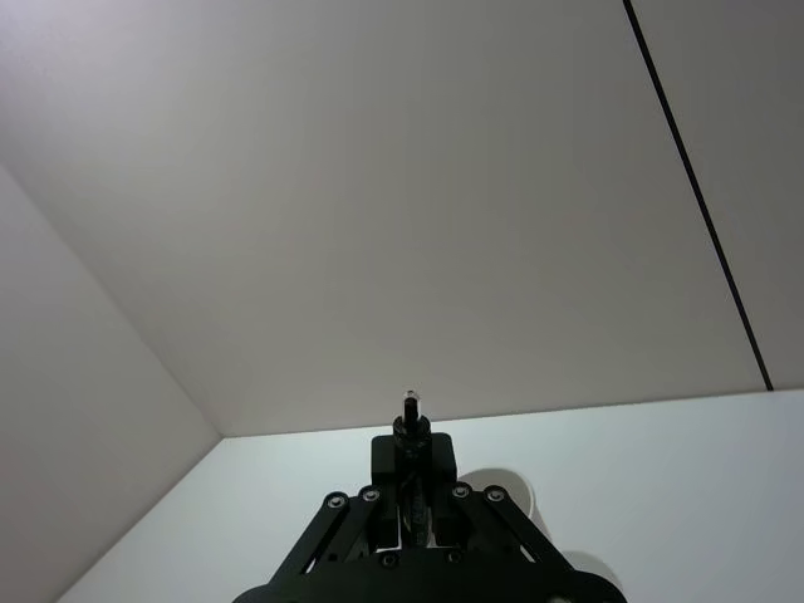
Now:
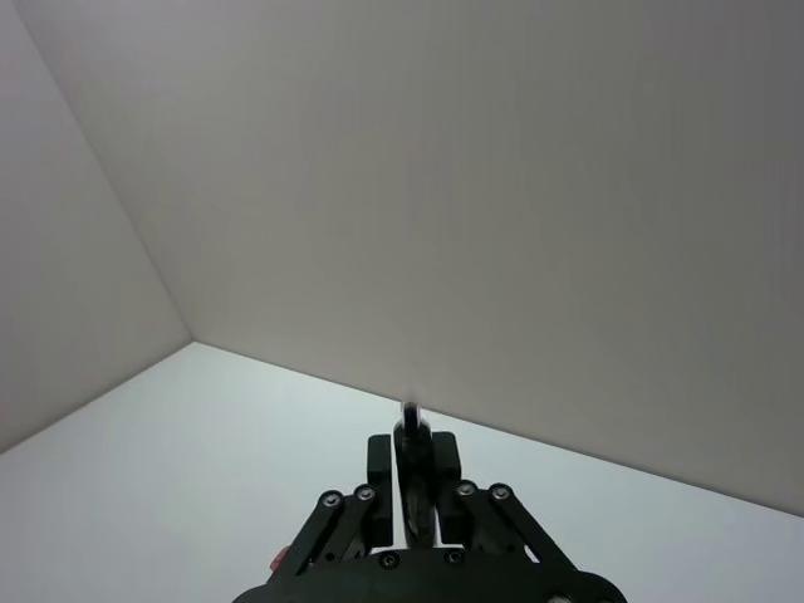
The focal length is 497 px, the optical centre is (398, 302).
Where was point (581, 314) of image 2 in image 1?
[530, 308]
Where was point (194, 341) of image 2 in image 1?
[223, 437]
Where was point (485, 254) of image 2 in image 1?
[455, 286]
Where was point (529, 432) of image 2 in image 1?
[525, 412]
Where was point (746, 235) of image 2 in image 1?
[606, 227]
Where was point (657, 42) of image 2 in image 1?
[517, 133]
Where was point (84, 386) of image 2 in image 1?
[140, 502]
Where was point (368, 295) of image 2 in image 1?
[376, 345]
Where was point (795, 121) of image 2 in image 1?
[603, 159]
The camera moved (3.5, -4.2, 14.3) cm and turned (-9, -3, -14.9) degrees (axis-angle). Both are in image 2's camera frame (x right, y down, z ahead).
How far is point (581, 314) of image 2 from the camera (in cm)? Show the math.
Same point in image 1: (530, 308)
Lens distortion: small
Without the rotation = (530, 308) rotated by (9, 3, 14.9) degrees = (563, 268)
Parallax in y = 268 - 314 = -46 px
Pixels from centre = 268 - 302 = -34 px
Depth = (focal length · move down - pixels from centre · move ahead) / parallax = (497 · (-4.2) - (-34) · 14.3) / (-46) = (-2087.4 - (-486.2)) / (-46) = -1601.2 / (-46) = 34.8 cm
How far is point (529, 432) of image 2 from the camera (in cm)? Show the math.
Same point in image 1: (525, 412)
Lens distortion: small
Without the rotation = (525, 412) rotated by (9, 3, 14.9) degrees = (527, 366)
Parallax in y = 366 - 432 = -66 px
Pixels from centre = 366 - 302 = 64 px
Depth = (focal length · move down - pixels from centre · move ahead) / parallax = (497 · (-4.2) - 64 · 14.3) / (-66) = (-2087.4 - 915.2) / (-66) = -3002.6 / (-66) = 45.5 cm
